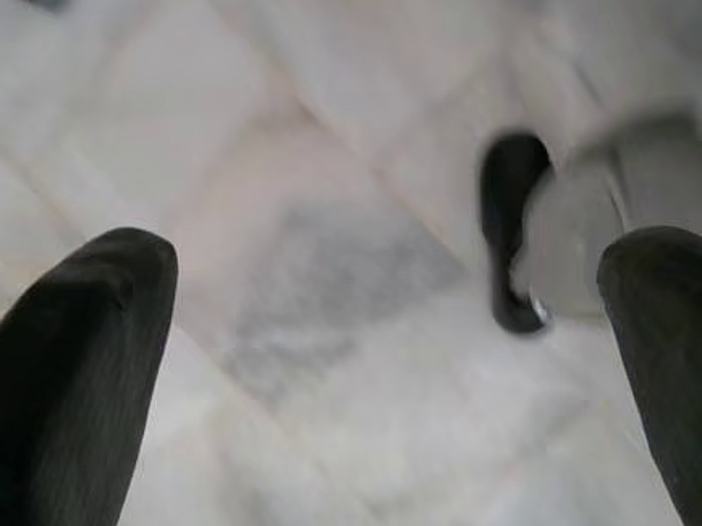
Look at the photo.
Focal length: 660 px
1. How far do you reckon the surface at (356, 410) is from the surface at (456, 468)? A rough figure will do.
About 11 centimetres.
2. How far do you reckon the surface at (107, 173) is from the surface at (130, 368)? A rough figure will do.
About 59 centimetres.
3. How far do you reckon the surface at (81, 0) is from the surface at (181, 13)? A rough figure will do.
About 10 centimetres.
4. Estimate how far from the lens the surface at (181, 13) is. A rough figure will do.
About 59 centimetres.
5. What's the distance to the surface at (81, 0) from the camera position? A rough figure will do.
About 60 centimetres.
